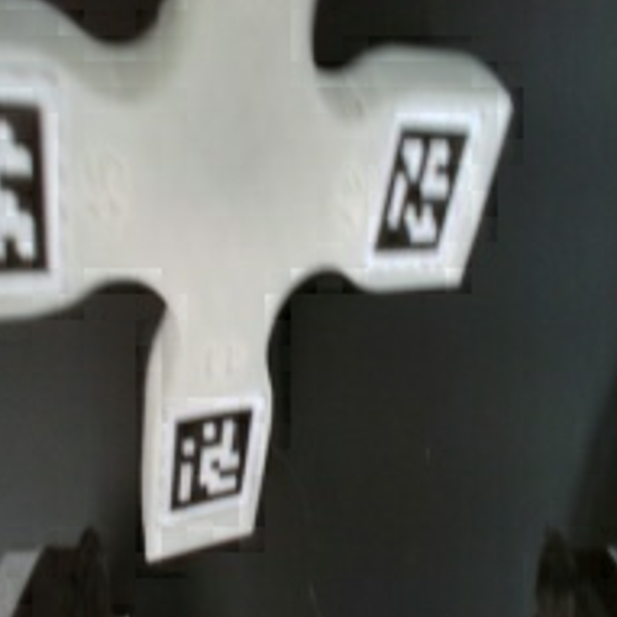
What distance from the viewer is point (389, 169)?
11.6 cm

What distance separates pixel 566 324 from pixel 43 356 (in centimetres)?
15.3

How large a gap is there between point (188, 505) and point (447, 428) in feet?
0.254

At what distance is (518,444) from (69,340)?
0.443 ft

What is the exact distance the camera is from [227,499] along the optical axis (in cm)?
13.9

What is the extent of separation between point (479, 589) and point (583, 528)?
1.33 inches

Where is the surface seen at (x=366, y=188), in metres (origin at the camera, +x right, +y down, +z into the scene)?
(0.013, -0.015, 0.115)

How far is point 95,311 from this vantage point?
0.146m

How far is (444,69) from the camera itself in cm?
12.1

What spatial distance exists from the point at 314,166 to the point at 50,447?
0.324 feet

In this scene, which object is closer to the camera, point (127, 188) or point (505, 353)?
point (127, 188)

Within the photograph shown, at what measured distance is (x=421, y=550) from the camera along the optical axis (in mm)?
162

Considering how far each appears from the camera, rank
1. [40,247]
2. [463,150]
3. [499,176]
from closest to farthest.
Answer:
[40,247], [463,150], [499,176]

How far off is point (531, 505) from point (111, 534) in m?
0.131

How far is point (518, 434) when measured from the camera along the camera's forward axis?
6.20 inches

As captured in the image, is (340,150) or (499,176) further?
(499,176)

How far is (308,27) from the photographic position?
0.095 meters

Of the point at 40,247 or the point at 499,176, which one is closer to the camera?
the point at 40,247

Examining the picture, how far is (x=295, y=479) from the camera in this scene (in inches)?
6.17

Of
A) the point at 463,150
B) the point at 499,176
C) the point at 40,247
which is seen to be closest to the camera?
the point at 40,247

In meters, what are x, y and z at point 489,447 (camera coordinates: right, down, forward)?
(0.055, 0.024, 0.158)

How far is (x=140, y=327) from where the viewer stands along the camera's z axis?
0.147 meters

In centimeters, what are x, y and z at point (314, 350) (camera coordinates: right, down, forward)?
(0.2, 0.7, 15.1)
